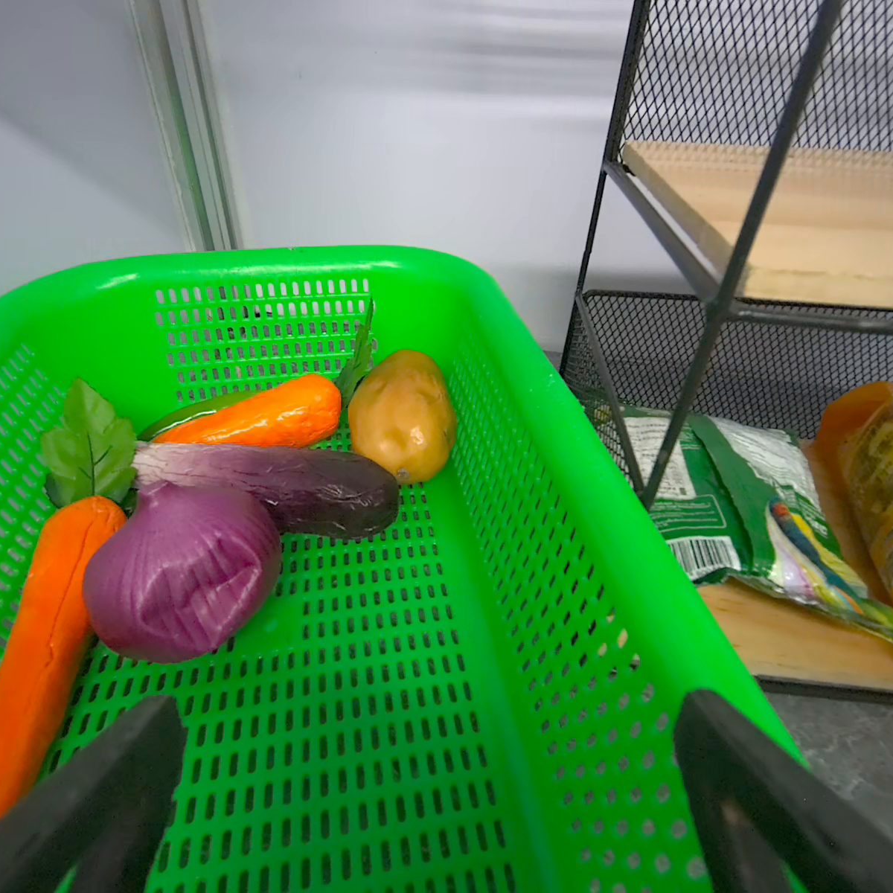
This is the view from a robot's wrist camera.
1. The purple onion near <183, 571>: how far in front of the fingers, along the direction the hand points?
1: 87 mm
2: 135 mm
1
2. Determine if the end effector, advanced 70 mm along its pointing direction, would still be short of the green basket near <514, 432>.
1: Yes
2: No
1
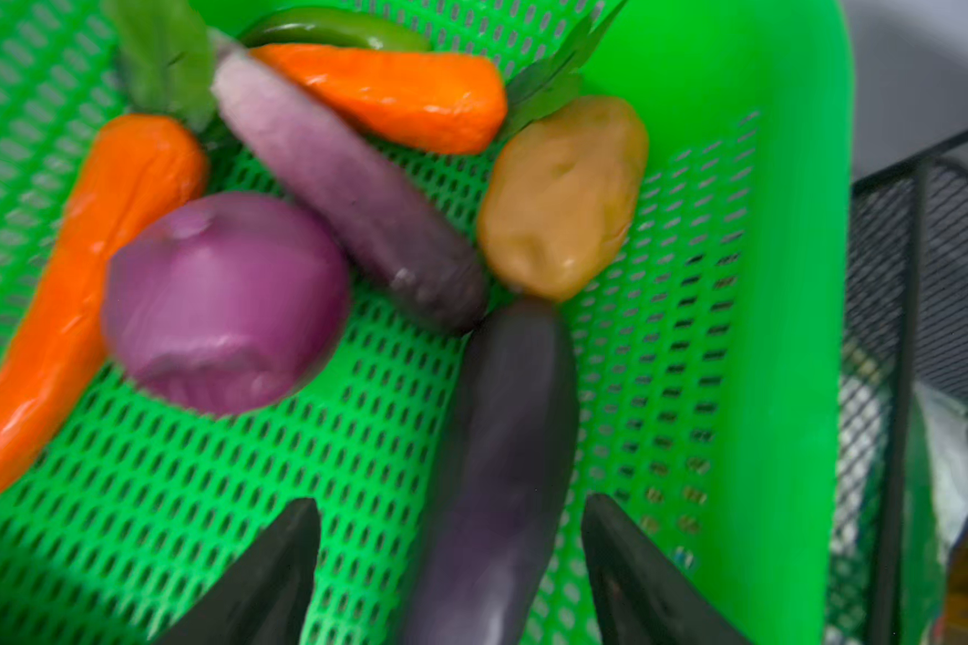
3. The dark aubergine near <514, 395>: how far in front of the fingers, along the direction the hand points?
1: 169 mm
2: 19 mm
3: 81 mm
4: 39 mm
4
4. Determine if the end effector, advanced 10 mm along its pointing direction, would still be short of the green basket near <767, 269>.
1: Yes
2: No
1
